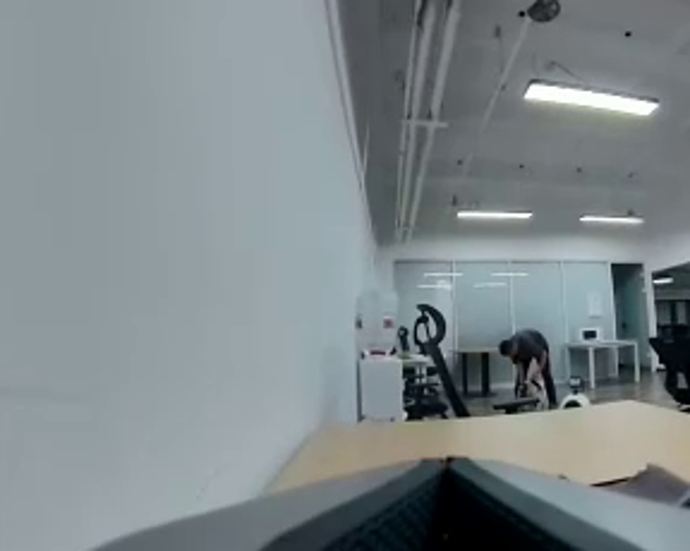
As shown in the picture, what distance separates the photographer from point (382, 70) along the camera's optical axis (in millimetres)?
3170

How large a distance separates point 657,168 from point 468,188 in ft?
10.265

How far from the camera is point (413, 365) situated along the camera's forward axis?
10.445ft

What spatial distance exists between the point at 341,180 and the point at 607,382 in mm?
5271

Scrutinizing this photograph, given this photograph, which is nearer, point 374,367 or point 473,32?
point 374,367

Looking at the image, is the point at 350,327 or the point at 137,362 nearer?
the point at 137,362

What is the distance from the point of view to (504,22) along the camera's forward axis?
95.45 inches

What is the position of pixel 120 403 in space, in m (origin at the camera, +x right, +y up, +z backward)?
(-0.210, -0.113, -0.313)

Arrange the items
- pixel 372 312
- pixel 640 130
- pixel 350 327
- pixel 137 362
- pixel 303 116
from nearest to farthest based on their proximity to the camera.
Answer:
pixel 137 362, pixel 303 116, pixel 350 327, pixel 372 312, pixel 640 130

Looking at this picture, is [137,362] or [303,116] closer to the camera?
[137,362]

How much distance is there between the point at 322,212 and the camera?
131.1cm

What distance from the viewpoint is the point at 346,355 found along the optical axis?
1.815 meters

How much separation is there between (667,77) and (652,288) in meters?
3.431

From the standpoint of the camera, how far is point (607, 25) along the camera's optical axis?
2147 mm

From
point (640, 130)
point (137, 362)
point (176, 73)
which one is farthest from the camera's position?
point (640, 130)

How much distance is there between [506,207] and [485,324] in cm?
188.5

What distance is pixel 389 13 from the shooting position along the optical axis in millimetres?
2519

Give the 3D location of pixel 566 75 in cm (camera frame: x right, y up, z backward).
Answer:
(207.6, 203.9, -285.9)

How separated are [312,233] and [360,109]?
202.8 centimetres

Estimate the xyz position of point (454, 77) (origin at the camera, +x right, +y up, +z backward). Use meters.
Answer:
(0.989, 1.968, -3.192)

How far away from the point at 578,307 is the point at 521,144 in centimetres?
266.8

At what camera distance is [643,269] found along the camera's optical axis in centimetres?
451.0

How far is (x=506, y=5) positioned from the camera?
2.257 meters
